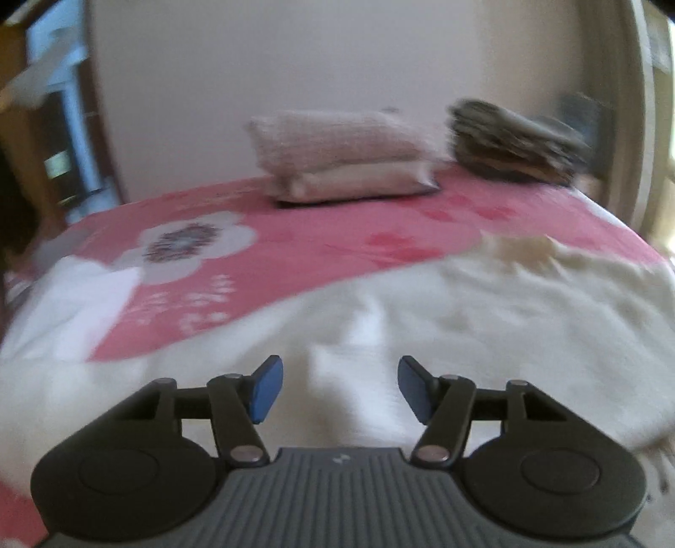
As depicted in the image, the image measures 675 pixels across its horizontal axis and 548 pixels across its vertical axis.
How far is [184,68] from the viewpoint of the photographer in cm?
112.1

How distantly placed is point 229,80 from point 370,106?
677mm

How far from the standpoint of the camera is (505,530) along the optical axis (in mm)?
36

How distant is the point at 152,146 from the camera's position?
135.0 centimetres

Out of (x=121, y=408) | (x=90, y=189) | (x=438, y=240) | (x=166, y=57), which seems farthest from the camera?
(x=90, y=189)

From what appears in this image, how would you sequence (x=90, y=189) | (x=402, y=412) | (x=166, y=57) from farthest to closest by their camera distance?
(x=90, y=189)
(x=166, y=57)
(x=402, y=412)

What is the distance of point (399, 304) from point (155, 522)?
25.9 cm

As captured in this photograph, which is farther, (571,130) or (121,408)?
(571,130)

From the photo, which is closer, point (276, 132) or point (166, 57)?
point (276, 132)

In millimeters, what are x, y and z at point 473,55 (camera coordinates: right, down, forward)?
(614, -1060, 1061)

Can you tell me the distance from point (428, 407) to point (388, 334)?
14.1cm

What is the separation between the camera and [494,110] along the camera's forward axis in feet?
1.561

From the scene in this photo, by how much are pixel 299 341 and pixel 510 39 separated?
1.639m

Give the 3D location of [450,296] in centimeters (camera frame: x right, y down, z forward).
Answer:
(10.4, 1.1, 28.6)

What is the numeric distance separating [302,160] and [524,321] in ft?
1.279

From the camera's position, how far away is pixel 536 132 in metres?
0.462

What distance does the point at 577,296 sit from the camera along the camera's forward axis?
0.844 ft

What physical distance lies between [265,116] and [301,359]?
45.2 centimetres

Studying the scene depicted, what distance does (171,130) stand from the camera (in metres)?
1.307

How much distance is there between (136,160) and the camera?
4.562 feet

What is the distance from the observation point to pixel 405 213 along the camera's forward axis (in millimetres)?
470

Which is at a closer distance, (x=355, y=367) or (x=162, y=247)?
(x=355, y=367)

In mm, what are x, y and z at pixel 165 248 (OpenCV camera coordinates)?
(-281, -58, 449)
